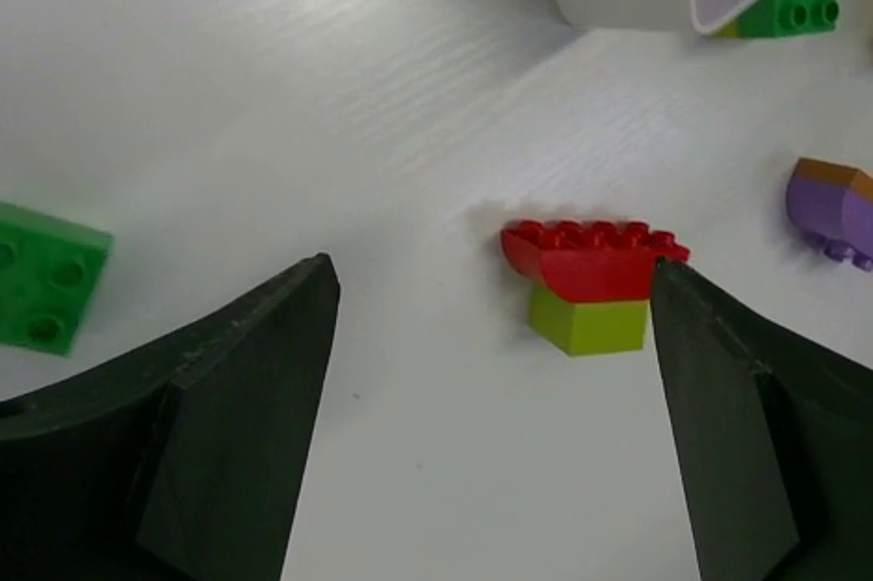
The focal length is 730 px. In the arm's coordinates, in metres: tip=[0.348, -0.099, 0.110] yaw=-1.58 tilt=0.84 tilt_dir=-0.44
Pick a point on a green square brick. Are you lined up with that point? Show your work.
Green square brick: pixel (26, 273)
Going straight down, the gripper lands at: (370, 206)
Error right in the picture ≈ -0.095 m
Error up in the picture ≈ -0.008 m
Picture right, in the arm's axes = (cos(yaw), sin(yaw)) = (cos(-1.58), sin(-1.58)) = (-0.009, -1.000)
Picture up, in the arm's axes = (-sin(yaw), cos(yaw)) = (1.000, -0.009)
Move = error right · picture right + error up · picture up = -0.095 · (-0.009, -1.000) + (-0.008) · (1.000, -0.009) = (-0.007, 0.095) m
New position = tip + move = (0.348, -0.099) + (-0.007, 0.095) = (0.341, -0.004) m
Distance to move = √((-0.007)² + 0.095²) = 0.095 m
Lined up (within 0.02 m)? 0.095 ≥ 0.02, so no
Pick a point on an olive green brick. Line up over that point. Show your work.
Olive green brick: pixel (584, 329)
Going straight down, the gripper lands at: (370, 206)
Error right in the picture ≈ 0.067 m
Error up in the picture ≈ -0.044 m
Picture right, in the arm's axes = (cos(yaw), sin(yaw)) = (cos(-1.58), sin(-1.58)) = (-0.009, -1.000)
Picture up, in the arm's axes = (-sin(yaw), cos(yaw)) = (1.000, -0.009)
Move = error right · picture right + error up · picture up = 0.067 · (-0.009, -1.000) + (-0.044) · (1.000, -0.009) = (-0.045, -0.067) m
New position = tip + move = (0.348, -0.099) + (-0.045, -0.067) = (0.303, -0.166) m
Distance to move = √((-0.045)² + (-0.067)²) = 0.081 m
Lined up before moving (within 0.02 m)? 0.081 ≥ 0.02, so no
